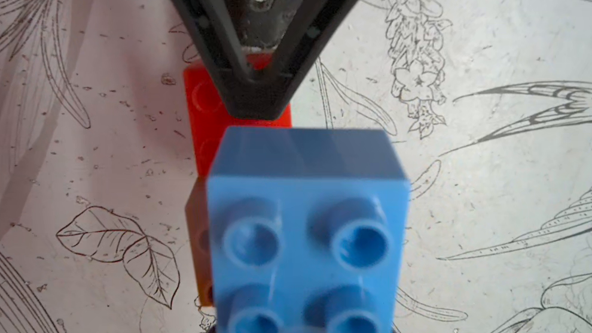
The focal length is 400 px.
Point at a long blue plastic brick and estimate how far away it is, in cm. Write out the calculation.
Position in the image: (308, 193)
Edge pixels: (216, 300), (393, 305)
Apparent span = √((393 - 216)² + (305 - 300)²) = 177 px
Real span ≈ 3.0 cm
Distance = focal length × real span / apparent span = 400 × 3.0 / 177 = 6.8 cm
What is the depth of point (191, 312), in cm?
21.1
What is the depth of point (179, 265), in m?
0.20
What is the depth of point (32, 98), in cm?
17.8
